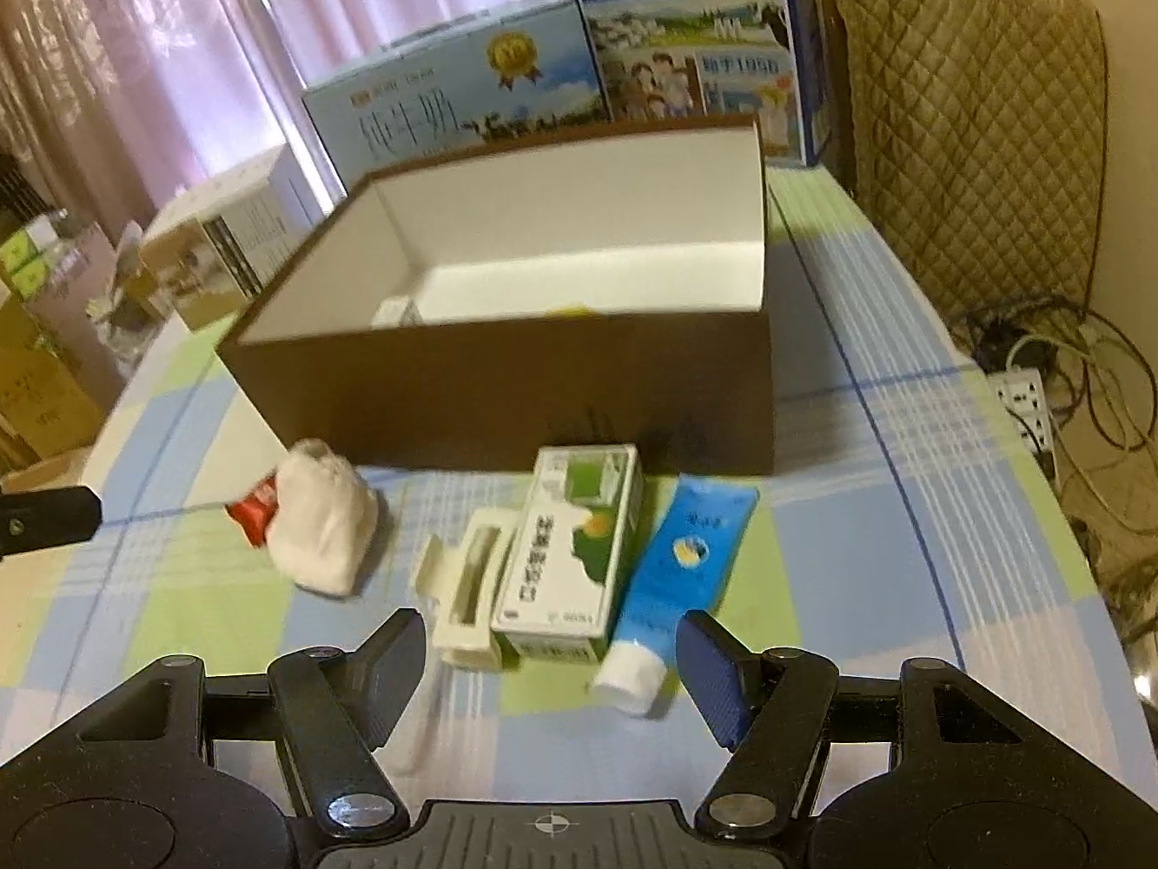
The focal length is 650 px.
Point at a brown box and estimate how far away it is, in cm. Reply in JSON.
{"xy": [574, 288], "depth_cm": 50.9}
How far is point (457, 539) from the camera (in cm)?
38.0
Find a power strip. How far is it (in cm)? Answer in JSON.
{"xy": [1018, 389], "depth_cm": 58.5}
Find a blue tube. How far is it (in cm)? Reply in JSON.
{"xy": [680, 573], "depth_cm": 31.2}
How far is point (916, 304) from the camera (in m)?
0.40
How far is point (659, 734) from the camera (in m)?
0.27
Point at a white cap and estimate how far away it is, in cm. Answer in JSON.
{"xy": [631, 676], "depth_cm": 26.6}
